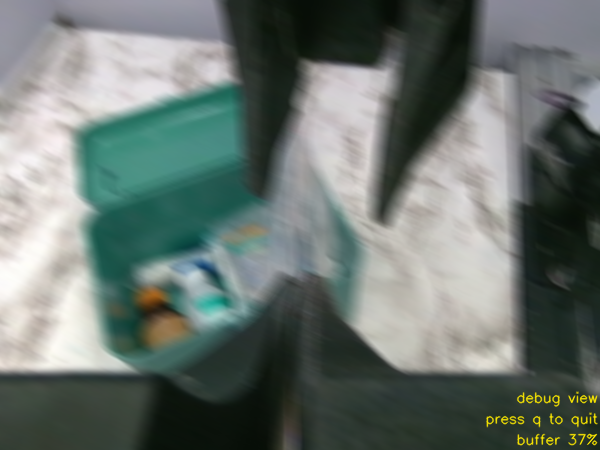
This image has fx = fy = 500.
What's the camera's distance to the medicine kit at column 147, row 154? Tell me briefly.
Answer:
Around 56.3cm.
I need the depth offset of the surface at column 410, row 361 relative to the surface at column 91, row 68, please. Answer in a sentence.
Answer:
I'd say -28.8cm.
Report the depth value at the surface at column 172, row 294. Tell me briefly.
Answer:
53.8cm, roughly.
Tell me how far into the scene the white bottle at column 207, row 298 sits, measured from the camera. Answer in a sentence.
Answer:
Its depth is about 49.0cm.
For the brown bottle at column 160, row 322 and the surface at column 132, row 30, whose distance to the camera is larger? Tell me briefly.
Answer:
Probably the surface at column 132, row 30.
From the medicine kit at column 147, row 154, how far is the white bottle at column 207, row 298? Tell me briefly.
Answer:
Straight line: 18.5cm.
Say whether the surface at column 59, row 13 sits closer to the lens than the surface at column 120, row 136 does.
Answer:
no
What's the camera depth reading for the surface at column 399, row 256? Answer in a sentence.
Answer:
It's 55.7cm away.
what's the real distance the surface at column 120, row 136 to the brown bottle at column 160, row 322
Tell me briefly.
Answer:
Approximately 24.1cm.
